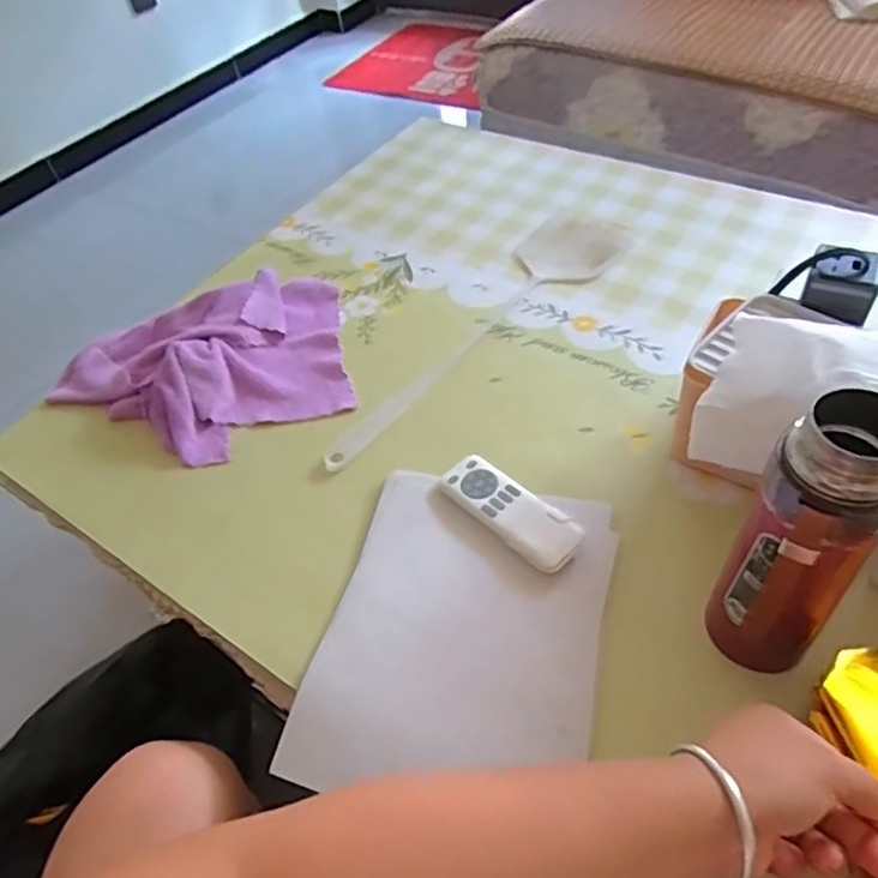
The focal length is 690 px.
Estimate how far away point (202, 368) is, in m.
0.67
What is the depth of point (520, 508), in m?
0.55
